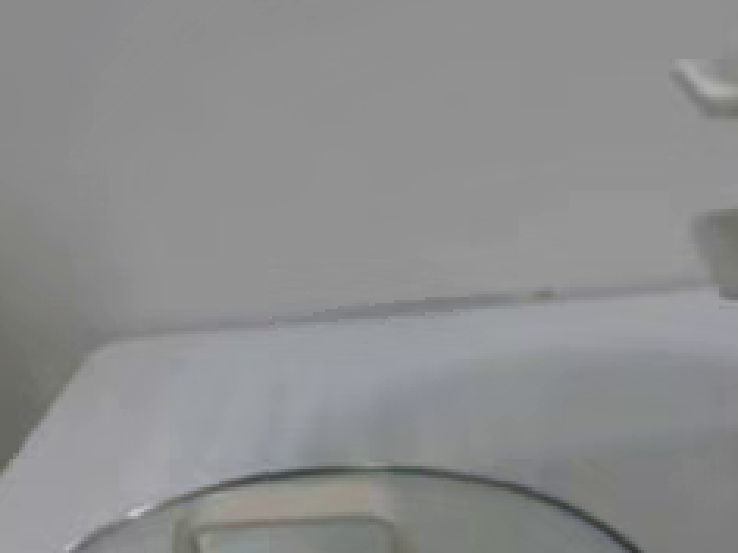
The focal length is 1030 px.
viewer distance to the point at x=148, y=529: 47.8 cm
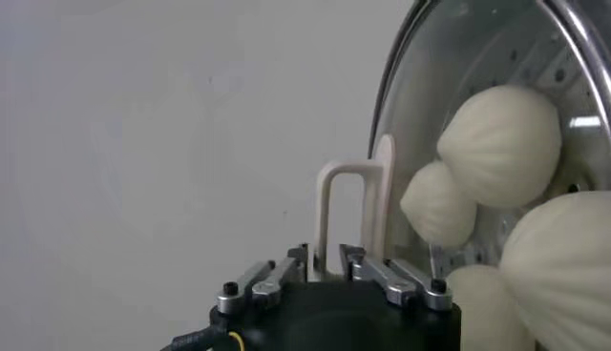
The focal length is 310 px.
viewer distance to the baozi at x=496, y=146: 18.4 cm
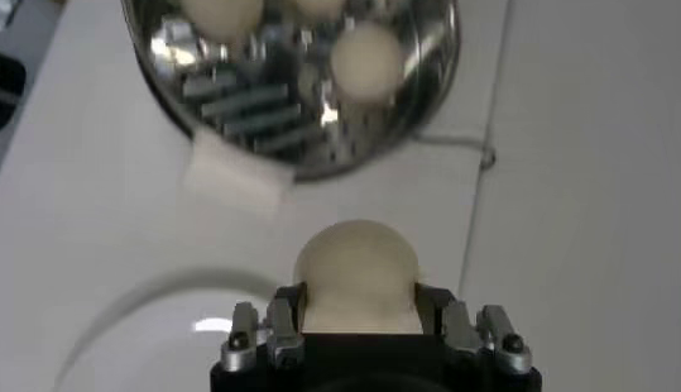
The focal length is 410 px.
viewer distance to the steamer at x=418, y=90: 39.9 cm
